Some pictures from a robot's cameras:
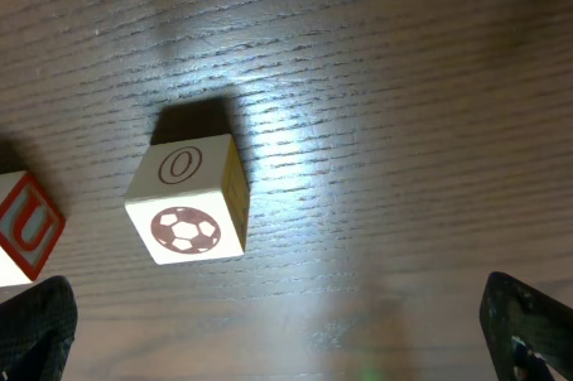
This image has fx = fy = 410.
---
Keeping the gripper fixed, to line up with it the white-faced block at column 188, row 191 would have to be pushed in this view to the right.
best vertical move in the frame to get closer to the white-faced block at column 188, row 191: up
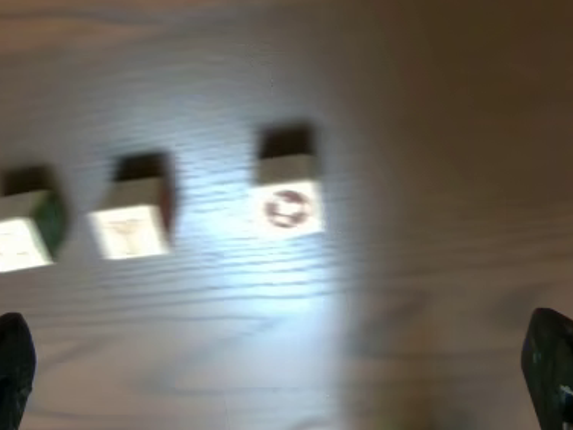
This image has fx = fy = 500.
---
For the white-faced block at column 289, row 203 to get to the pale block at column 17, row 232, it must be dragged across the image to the left.
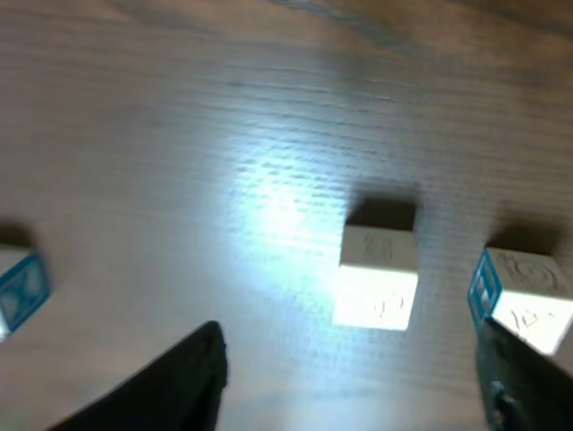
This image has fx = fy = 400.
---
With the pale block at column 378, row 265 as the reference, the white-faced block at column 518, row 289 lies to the right in the picture.
